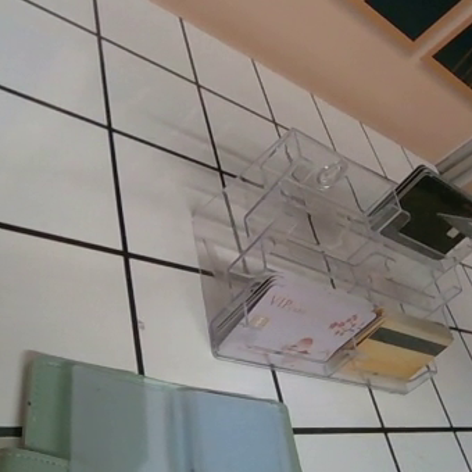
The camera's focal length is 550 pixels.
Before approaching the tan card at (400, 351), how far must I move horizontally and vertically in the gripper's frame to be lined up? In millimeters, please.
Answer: Go 130 mm right and 184 mm down.
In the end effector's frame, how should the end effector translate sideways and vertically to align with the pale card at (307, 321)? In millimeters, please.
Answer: It's 53 mm right and 128 mm down.
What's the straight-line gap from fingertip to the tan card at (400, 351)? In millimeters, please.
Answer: Looks like 328 mm.
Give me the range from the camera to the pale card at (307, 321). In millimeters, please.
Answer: 329 mm or so.
